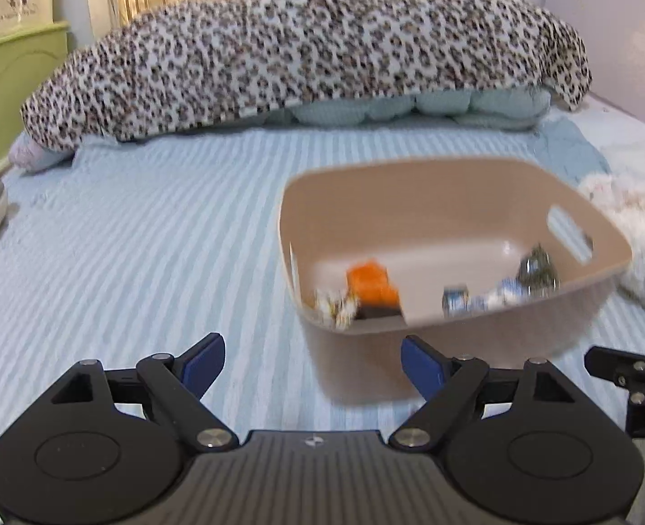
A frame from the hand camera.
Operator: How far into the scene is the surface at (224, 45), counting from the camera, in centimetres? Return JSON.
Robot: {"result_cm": 58.4}
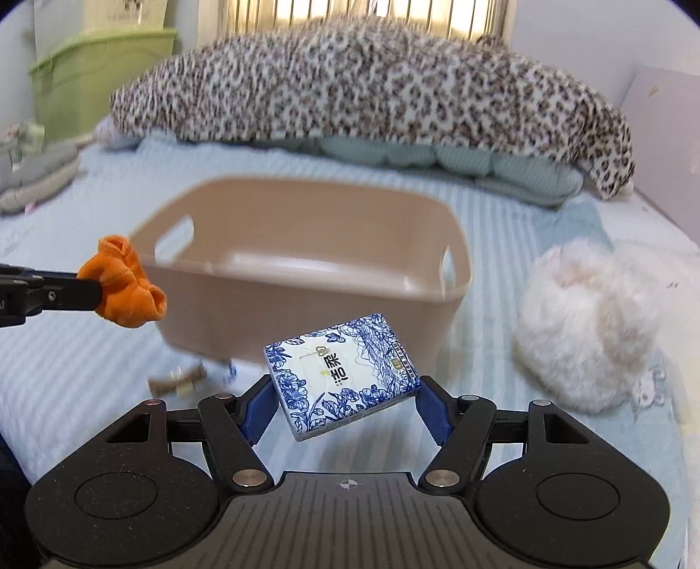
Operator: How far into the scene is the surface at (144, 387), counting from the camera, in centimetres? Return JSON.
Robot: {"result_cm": 25.4}
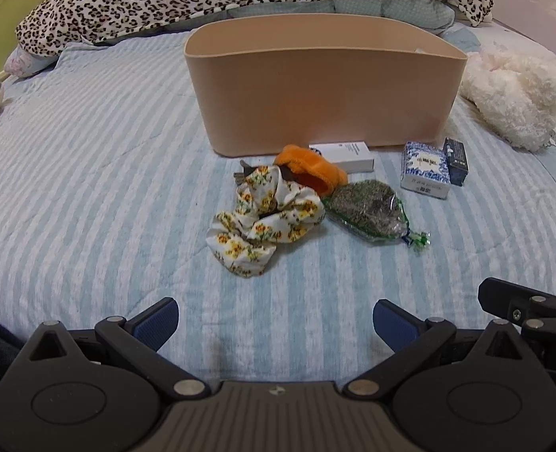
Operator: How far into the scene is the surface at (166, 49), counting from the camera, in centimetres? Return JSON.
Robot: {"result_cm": 58.0}
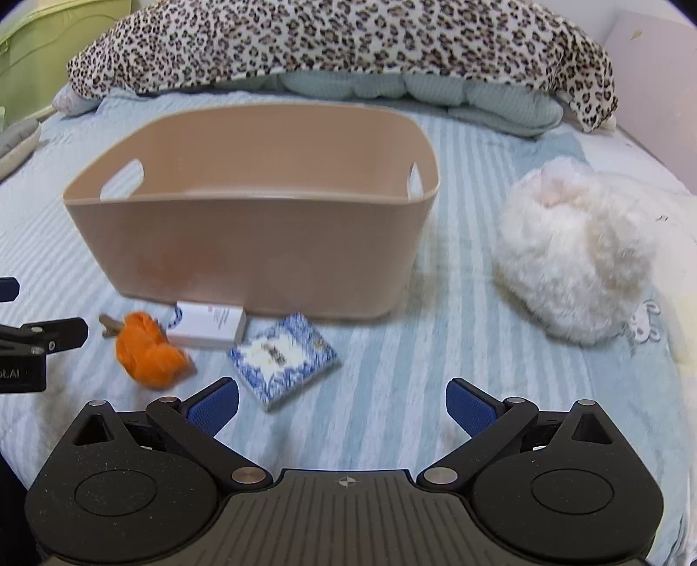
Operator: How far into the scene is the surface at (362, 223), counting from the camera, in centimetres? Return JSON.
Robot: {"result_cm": 17.3}
